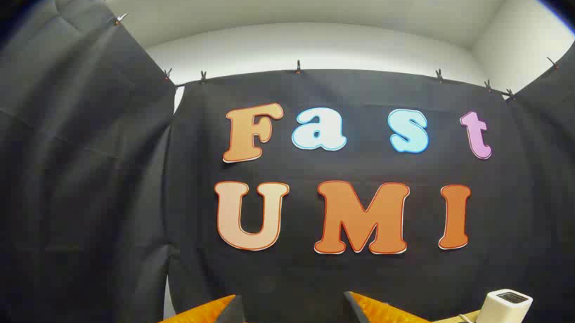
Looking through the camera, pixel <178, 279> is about 0.77 meters away.
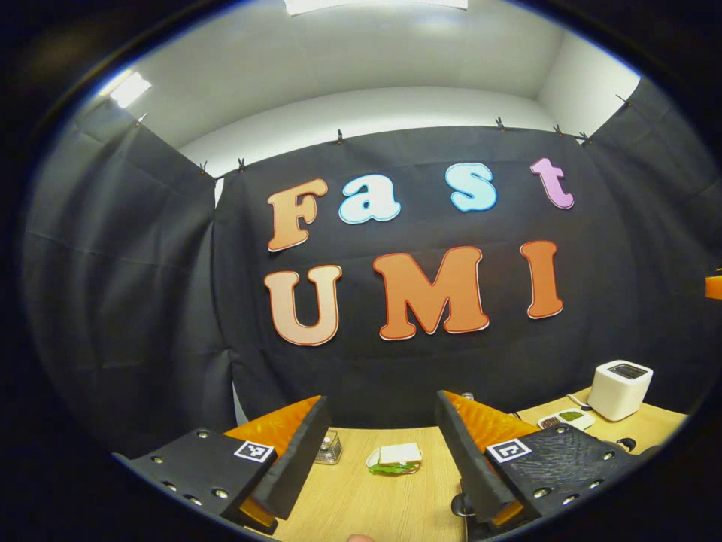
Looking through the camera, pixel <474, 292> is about 0.70 meters away.
